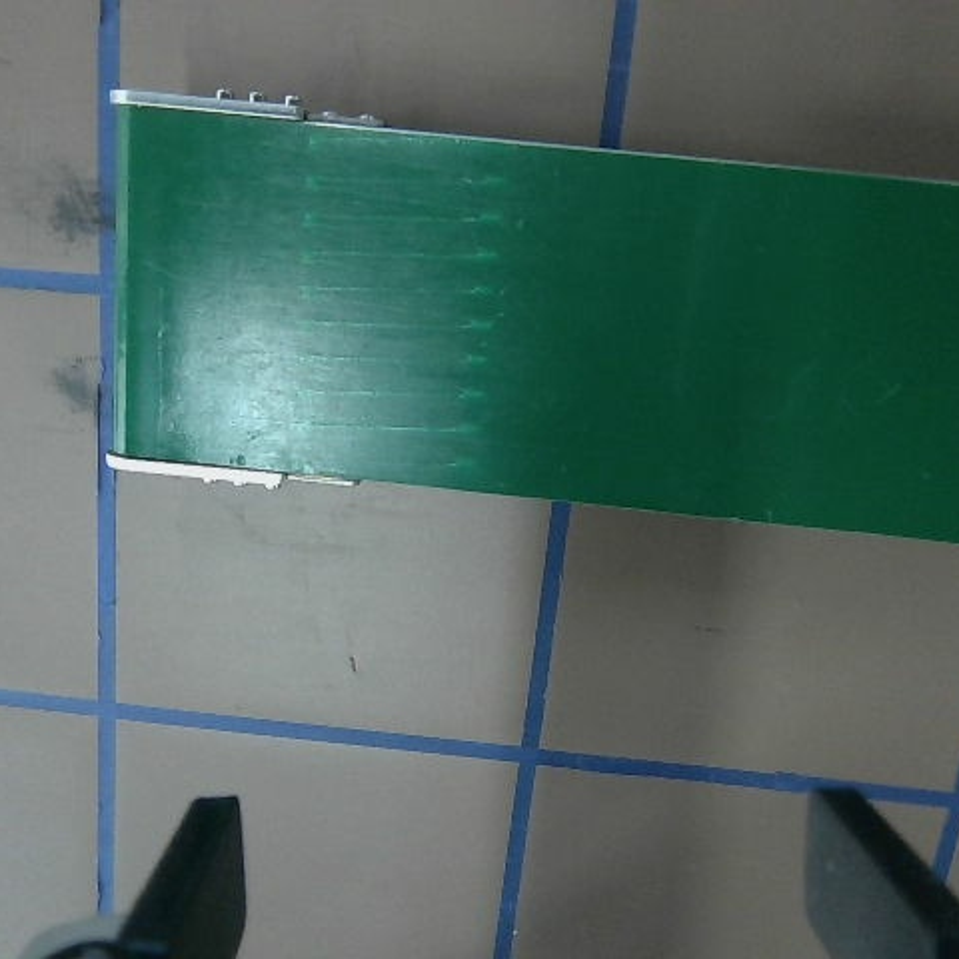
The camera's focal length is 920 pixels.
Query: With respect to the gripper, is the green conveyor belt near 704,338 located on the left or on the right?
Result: That's right.
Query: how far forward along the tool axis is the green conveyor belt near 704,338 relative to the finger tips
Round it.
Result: About 9 inches along the axis.
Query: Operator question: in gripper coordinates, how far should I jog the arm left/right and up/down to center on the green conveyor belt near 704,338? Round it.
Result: Go 4 inches right and 4 inches up.
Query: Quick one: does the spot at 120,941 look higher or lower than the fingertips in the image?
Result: In the image, the spot at 120,941 appears lower than the fingertips.
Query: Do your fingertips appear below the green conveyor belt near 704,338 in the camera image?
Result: Yes.
